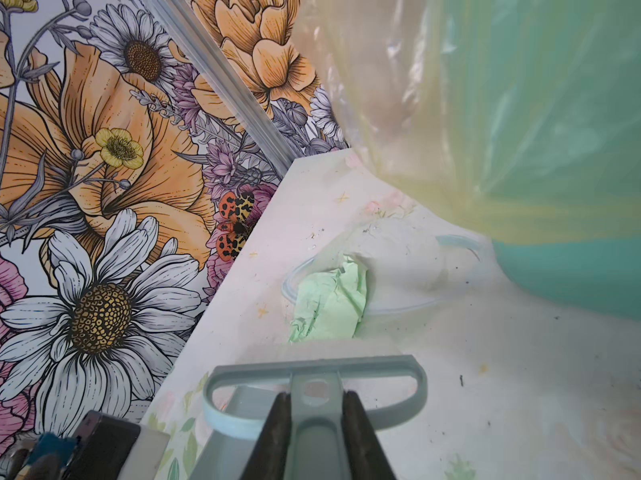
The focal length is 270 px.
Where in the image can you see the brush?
(377, 363)

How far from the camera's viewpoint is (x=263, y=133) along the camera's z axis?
0.610 meters

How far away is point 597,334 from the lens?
20.2 cm

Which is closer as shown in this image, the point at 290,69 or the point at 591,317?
the point at 591,317

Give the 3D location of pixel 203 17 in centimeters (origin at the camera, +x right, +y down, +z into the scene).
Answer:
(-19.8, -35.1, 47.2)

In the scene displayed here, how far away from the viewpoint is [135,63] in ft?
1.448

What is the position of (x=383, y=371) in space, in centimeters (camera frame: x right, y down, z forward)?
(2.6, 5.0, 10.7)

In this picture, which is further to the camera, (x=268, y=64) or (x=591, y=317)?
(x=268, y=64)

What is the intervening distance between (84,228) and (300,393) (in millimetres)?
473

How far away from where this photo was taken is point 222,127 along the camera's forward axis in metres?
0.556

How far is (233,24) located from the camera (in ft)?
1.509

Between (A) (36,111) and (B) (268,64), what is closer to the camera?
(A) (36,111)

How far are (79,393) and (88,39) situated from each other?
0.495 m

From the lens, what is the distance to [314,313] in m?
0.356

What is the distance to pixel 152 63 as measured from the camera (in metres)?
0.459

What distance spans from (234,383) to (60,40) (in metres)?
0.520

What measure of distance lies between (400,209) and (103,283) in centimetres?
47.0

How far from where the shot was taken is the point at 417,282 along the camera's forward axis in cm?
30.4
